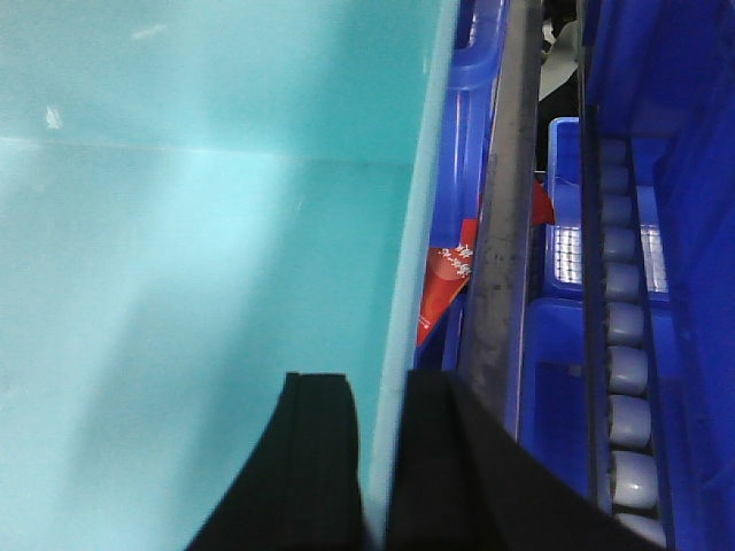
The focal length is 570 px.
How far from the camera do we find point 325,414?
0.315 feet

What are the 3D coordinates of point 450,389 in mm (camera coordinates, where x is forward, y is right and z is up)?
(104, 15, -25)

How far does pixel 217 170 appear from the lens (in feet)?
0.790

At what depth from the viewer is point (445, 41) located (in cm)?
16.1

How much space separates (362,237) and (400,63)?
0.072m

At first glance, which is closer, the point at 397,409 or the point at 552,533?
the point at 552,533

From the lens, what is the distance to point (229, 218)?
232 mm

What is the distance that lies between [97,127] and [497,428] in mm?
218

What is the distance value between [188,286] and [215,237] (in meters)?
0.022

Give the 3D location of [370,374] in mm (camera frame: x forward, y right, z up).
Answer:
(222, 2, -46)

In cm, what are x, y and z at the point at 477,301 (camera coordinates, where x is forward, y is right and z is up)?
(36.5, 7.1, -2.9)

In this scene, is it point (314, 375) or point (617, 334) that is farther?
point (617, 334)

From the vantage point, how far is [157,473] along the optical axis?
21.7 centimetres

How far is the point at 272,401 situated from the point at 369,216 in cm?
8.3

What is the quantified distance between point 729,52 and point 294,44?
0.280 metres

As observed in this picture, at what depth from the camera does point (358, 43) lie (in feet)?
0.731

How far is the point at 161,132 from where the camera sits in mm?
239

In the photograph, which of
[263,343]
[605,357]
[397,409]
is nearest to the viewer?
[397,409]

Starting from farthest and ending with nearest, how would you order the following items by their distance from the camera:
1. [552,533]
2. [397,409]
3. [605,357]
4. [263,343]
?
[605,357] > [263,343] > [397,409] > [552,533]

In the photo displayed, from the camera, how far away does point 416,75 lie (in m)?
0.234

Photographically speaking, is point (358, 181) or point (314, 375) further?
point (358, 181)

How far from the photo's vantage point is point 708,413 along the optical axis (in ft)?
1.061

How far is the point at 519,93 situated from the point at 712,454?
298 mm
